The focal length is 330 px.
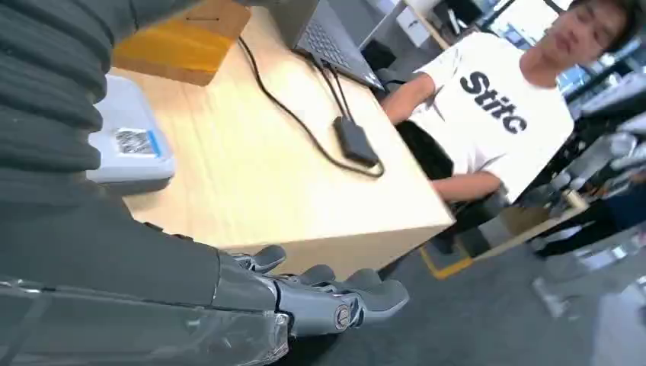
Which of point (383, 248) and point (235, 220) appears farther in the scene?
point (383, 248)

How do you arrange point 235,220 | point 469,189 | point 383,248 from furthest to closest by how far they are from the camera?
point 469,189 → point 383,248 → point 235,220

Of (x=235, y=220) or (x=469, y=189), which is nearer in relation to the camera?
(x=235, y=220)

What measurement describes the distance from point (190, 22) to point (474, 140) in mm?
982

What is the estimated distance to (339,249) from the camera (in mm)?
366

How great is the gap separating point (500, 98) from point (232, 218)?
102.5 cm

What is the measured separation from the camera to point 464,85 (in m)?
1.038

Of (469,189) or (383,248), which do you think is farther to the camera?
(469,189)

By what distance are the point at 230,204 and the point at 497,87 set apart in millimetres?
1020

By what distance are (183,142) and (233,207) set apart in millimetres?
68

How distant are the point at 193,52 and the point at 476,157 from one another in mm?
982

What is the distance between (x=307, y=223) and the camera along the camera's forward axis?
31.0 centimetres

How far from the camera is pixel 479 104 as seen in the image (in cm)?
103.2

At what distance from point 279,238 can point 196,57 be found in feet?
0.592

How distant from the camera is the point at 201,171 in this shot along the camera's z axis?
263 millimetres

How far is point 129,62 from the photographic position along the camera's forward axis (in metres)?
0.275

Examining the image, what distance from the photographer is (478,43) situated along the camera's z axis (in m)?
1.039

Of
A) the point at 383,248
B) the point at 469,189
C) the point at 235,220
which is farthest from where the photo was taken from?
the point at 469,189

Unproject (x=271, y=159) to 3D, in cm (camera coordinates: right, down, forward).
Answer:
(-5.2, -2.6, 33.4)

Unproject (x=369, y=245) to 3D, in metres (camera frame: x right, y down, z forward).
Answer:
(0.056, 0.075, 0.409)

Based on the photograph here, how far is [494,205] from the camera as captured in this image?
1001mm

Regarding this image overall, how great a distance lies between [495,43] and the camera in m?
1.023

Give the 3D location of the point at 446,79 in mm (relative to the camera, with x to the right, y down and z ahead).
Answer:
(392, -338, 1050)
